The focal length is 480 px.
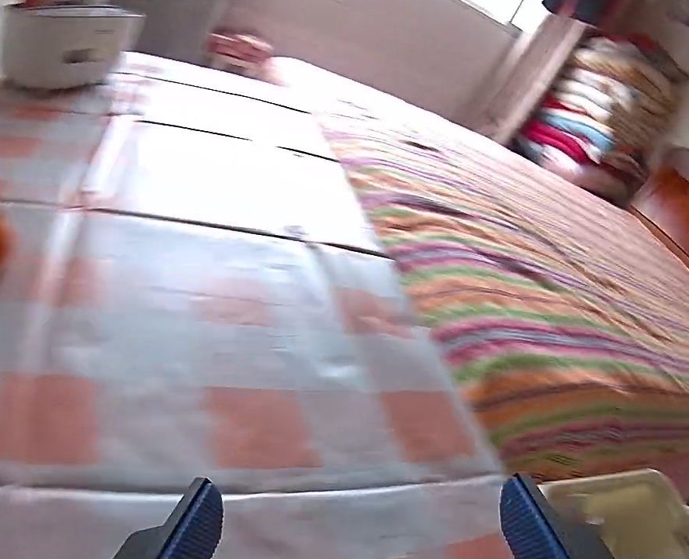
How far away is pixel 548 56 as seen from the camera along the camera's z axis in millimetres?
2517

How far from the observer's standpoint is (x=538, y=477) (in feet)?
1.458

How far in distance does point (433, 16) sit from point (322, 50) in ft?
2.276

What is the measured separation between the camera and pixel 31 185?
0.345 m

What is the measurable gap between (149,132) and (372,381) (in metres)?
0.415

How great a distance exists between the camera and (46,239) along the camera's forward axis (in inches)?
11.77

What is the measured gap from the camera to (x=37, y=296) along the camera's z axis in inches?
9.91

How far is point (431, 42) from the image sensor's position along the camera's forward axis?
8.526 ft

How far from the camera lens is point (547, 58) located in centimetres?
252.3

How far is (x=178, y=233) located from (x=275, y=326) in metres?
0.122

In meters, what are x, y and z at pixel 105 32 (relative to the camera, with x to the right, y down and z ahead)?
(-0.326, -0.354, 0.538)

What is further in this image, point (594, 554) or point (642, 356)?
point (642, 356)

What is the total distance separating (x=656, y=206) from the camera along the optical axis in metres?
2.147

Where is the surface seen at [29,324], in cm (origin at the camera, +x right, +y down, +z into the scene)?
(-18.2, 1.9, 23.3)

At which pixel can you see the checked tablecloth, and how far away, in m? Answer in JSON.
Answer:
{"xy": [176, 374], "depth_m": 0.250}

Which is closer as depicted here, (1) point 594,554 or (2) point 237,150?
(1) point 594,554

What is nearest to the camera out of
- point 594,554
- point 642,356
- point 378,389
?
point 594,554

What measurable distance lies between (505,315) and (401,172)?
35.0 centimetres
